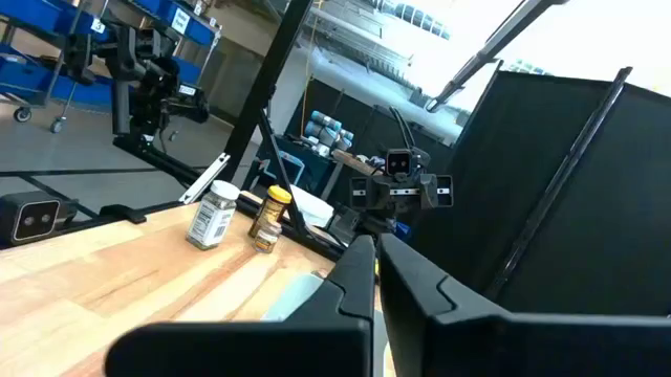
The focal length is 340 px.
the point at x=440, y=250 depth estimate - 1592mm
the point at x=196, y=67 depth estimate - 4402mm
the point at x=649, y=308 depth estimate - 1223mm
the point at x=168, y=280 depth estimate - 426mm
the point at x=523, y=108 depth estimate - 1491mm
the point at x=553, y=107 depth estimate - 1387mm
